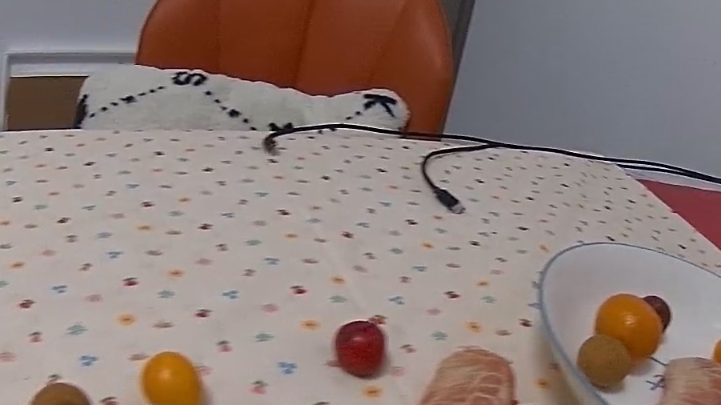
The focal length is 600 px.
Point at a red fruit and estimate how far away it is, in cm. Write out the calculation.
Position in the image: (357, 343)
Endpoints: (359, 320), (359, 376)
Size in the image = 376 − 320 = 56 px
True size ≈ 2.5 cm
Distance = focal length × true size / size in the image = 600 × 2.5 / 56 = 26.8 cm
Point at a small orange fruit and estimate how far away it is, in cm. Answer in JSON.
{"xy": [623, 318], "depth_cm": 28.7}
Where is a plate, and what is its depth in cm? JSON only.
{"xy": [708, 306], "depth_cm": 34.1}
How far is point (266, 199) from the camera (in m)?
0.406
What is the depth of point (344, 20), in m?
0.879
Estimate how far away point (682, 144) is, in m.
1.051
